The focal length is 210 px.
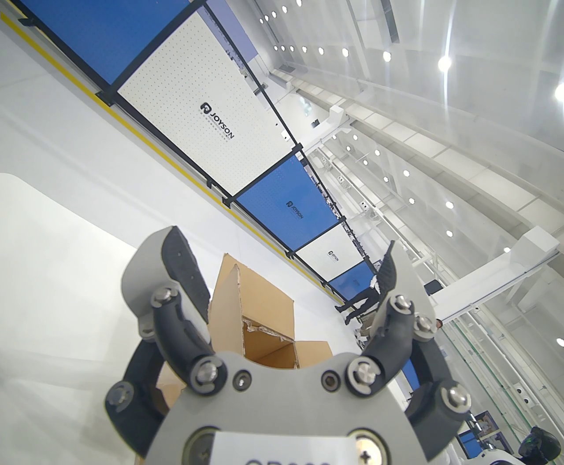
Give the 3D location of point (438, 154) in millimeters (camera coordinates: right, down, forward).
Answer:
(3625, -1880, 4894)

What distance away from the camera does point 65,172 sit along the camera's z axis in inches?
43.58

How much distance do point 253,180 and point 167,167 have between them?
971 mm

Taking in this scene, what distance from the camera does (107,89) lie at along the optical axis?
179.8cm

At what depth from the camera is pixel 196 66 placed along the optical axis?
1.822 m

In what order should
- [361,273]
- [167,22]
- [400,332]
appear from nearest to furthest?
[400,332] → [167,22] → [361,273]

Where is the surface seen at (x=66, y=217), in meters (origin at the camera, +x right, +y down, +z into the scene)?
(-0.462, -0.032, 0.415)

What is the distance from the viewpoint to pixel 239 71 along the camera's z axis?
1.905 metres

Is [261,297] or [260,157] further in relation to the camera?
[260,157]

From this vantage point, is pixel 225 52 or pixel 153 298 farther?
pixel 225 52

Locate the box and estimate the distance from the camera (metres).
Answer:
(264, 303), 0.543 metres

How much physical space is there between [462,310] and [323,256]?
378.6cm

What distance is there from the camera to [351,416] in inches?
2.06

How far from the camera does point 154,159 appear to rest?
1.965 meters

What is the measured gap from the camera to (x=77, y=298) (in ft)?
1.164

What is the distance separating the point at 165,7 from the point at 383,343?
101.78 inches

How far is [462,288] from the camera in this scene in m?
4.770

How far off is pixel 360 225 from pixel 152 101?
18.516 ft
